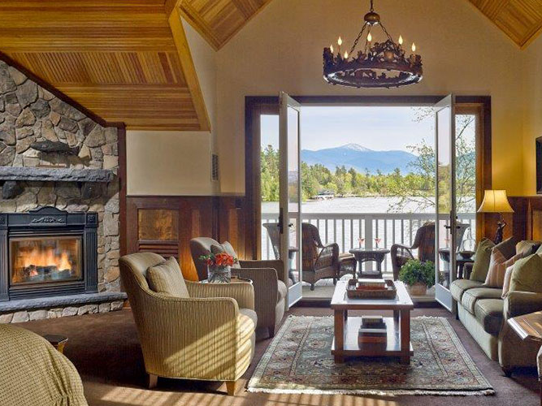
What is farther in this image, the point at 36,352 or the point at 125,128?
the point at 125,128

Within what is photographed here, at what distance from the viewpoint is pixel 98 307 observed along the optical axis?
659 centimetres

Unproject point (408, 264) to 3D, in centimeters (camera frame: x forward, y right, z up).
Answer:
(757, 170, -76)

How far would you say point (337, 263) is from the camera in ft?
26.2

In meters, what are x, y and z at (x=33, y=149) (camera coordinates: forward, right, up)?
(6.35, -2.47, 0.55)

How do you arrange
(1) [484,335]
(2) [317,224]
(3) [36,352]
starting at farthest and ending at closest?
(2) [317,224] → (1) [484,335] → (3) [36,352]

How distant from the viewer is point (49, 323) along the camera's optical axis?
608 centimetres

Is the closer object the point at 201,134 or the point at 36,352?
the point at 36,352

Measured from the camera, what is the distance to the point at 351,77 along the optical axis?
5.50m

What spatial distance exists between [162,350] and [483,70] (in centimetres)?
511

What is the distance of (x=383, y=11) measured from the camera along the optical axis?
7143 mm

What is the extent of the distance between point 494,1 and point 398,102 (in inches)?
58.1

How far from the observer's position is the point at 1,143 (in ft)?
20.2

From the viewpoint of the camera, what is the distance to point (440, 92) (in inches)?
281

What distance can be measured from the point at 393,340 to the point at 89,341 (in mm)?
2614

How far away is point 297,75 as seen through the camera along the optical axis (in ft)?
23.8

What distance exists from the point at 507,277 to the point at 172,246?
3733mm

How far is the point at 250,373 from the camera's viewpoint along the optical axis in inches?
173

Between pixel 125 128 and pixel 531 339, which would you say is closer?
pixel 531 339

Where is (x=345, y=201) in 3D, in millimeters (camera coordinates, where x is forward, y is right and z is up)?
(11034, 1351, 22)

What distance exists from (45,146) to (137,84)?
1.18 meters

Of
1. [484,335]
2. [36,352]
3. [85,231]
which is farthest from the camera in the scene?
[85,231]

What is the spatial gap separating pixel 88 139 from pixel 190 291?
9.08ft
